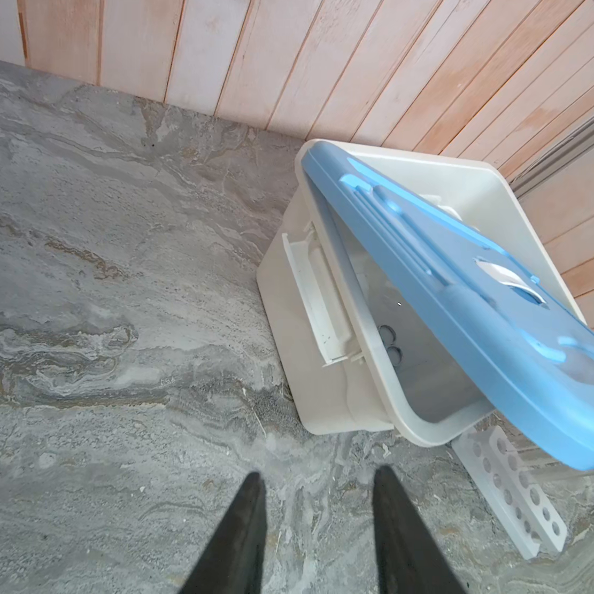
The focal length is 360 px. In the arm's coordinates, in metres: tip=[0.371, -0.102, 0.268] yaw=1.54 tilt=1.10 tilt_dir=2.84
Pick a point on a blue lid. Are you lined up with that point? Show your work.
Blue lid: at (534, 359)
Going straight down, the gripper lands at: (161, 518)
Gap right in the image ≈ 0.112 m
Gap up in the image ≈ 0.052 m
Image right, in the arm's axes = (cos(yaw), sin(yaw)) = (cos(1.54), sin(1.54)) = (0.031, 1.000)
Image up, in the arm's axes = (-sin(yaw), cos(yaw)) = (-1.000, 0.031)
Move = gap right · image right + gap up · image up = 0.112 · (0.031, 1.000) + 0.052 · (-1.000, 0.031) = (-0.049, 0.114) m
Goal = tip + move = (0.371, -0.102) + (-0.049, 0.114) = (0.322, 0.012) m
Length of the move = √((-0.049)² + 0.114²) = 0.124 m
Lined up (within 0.02 m)? 0.124 ≥ 0.02, so no
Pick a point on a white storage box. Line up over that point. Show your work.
White storage box: at (373, 376)
Going straight down, the gripper lands at: (161, 518)
Gap right in the image ≈ 0.090 m
Gap up in the image ≈ 0.070 m
Image right, in the arm's axes = (cos(yaw), sin(yaw)) = (cos(1.54), sin(1.54)) = (0.031, 1.000)
Image up, in the arm's axes = (-sin(yaw), cos(yaw)) = (-1.000, 0.031)
Move = gap right · image right + gap up · image up = 0.090 · (0.031, 1.000) + 0.070 · (-1.000, 0.031) = (-0.067, 0.092) m
Goal = tip + move = (0.371, -0.102) + (-0.067, 0.092) = (0.304, -0.010) m
Length of the move = √((-0.067)² + 0.092²) = 0.114 m
Lined up to begin with (within 0.02 m)? 0.114 ≥ 0.02, so no
